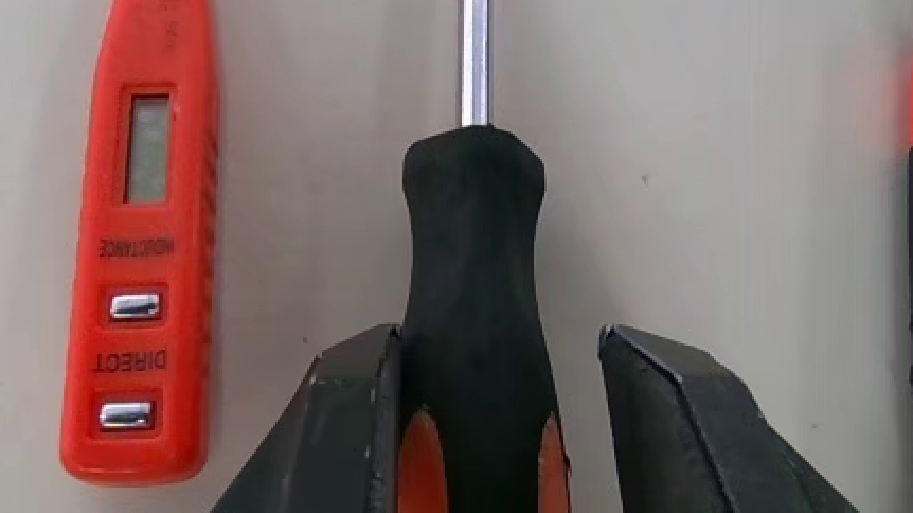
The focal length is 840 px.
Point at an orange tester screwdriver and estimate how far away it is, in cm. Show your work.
Pixel: (136, 384)
Endpoints: (89, 140), (216, 146)
Apparent span = sqrt((216 - 89)^2 + (146 - 140)^2) = 127 px
Physical span ≈ 1.6 cm
Depth = focal length * physical span / apparent span = 840 * 1.6 / 127 = 10.6 cm
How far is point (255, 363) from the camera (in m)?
0.111
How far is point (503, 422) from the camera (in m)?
0.089
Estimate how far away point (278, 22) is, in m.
0.124
